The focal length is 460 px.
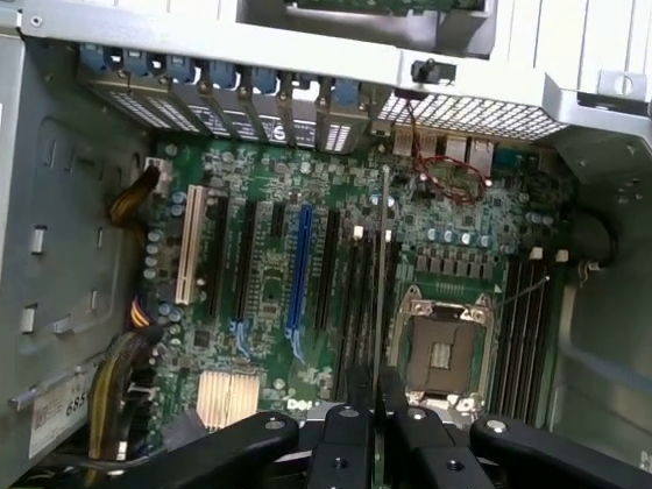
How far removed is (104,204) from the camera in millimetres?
290

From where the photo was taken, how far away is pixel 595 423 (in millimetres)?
309

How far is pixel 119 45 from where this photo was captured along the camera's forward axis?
0.634ft

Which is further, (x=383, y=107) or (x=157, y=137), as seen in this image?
(x=157, y=137)

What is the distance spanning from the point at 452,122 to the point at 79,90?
0.709ft

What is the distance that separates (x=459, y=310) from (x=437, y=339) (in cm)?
2.8

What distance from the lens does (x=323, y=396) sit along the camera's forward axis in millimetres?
350

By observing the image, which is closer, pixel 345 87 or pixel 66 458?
pixel 345 87

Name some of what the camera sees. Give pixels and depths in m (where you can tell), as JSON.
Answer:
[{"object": "socket", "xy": [440, 353], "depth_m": 0.354}, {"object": "ram", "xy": [378, 277]}]

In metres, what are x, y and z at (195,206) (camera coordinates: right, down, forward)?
(-0.095, -0.027, 0.334)

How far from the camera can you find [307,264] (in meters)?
0.348

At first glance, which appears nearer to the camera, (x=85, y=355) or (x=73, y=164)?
(x=73, y=164)

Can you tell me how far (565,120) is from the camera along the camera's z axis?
21.8 centimetres

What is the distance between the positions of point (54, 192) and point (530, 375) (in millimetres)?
349

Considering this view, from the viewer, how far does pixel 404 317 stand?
1.157 ft

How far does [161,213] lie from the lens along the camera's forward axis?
34.3 centimetres

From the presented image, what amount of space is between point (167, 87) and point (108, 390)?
173mm

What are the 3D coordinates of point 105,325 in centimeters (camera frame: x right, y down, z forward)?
(-14.9, 5.5, 31.1)
